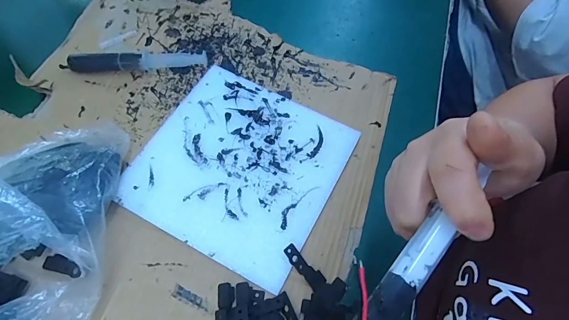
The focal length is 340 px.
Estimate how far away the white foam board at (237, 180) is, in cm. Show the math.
Edges: (150, 139), (314, 225)
Physical size ≈ 20.2 cm
Apparent size = √((314 - 150)² + (225 - 139)²) = 185 px
Distance = focal length · physical size / apparent size = 340 · 20.2 / 185 = 37.1 cm
